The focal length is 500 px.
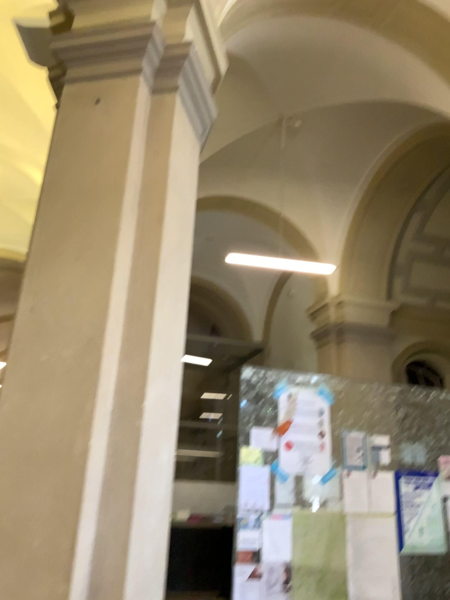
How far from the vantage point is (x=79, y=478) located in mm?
2342

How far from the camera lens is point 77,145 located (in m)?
3.11

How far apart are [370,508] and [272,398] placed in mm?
1115

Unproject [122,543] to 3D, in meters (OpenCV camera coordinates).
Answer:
(-0.50, 1.18, 2.42)

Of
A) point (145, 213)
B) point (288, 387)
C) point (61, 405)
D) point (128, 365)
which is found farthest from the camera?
point (288, 387)

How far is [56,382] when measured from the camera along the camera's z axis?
2.56 metres

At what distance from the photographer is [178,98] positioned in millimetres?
3443

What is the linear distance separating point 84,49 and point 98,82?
25 centimetres

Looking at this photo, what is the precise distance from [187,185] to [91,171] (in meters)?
0.71

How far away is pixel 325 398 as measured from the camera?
3.98 m

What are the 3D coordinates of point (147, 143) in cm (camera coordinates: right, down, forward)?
(-49, -98, 317)

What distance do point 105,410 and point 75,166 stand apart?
148 cm

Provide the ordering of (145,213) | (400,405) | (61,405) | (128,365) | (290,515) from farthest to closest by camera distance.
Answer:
(400,405)
(290,515)
(145,213)
(128,365)
(61,405)

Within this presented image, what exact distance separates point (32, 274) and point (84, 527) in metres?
1.36

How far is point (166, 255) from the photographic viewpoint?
3.01 m

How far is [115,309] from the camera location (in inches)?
109

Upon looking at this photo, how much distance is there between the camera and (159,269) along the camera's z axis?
295 centimetres

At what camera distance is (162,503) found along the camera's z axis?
2.79 m

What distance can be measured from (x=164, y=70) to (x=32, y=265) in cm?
159

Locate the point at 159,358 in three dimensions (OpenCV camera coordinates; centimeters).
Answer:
(-38, 35, 289)

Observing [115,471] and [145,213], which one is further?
[145,213]

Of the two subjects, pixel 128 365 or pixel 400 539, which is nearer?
pixel 128 365
